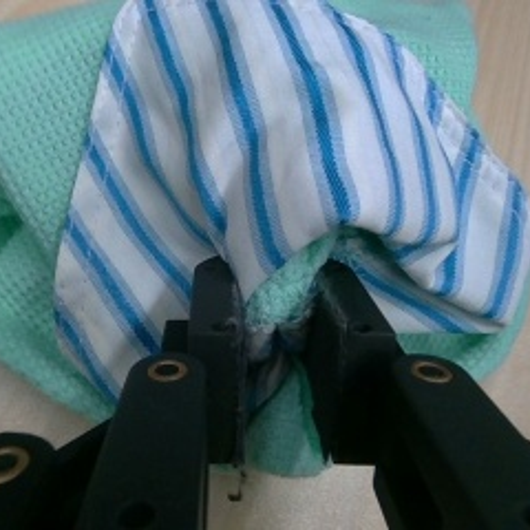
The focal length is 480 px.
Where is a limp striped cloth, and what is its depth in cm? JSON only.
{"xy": [281, 138], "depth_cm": 8.5}
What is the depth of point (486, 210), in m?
0.100
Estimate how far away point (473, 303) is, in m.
0.097
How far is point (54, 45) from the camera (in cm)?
11.2
